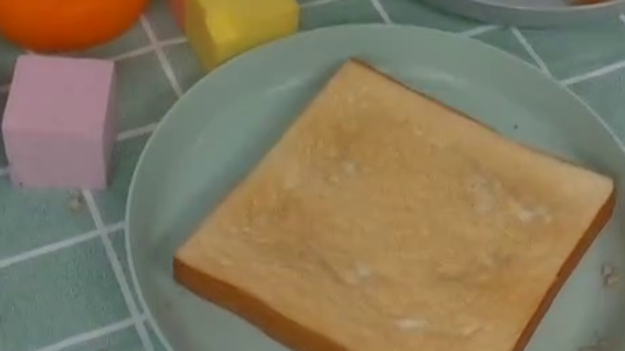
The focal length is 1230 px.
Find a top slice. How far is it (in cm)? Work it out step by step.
Location: (392, 244)
Edges: (268, 154), (539, 318)
Size in pixels = √((539 − 268)² + (318 − 154)²) = 317 px
Actual size ≈ 10.6 cm
Depth = focal length × actual size / size in pixels = 1230 × 10.6 / 317 = 41.1 cm
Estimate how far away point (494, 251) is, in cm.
41.1
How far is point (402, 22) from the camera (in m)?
0.525
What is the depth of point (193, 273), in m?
0.409
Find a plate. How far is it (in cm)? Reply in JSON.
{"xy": [228, 121], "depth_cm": 47.8}
